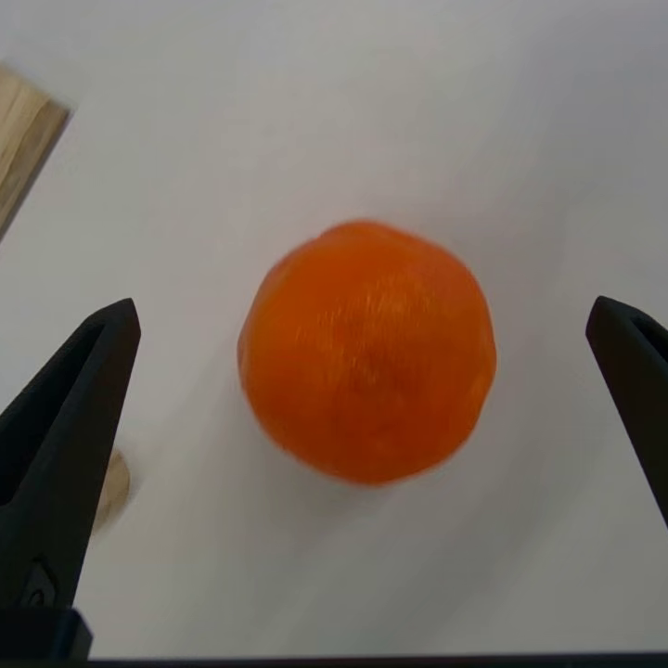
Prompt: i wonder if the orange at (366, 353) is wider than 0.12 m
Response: No.

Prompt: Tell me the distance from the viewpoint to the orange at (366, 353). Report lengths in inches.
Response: 5.6 in.

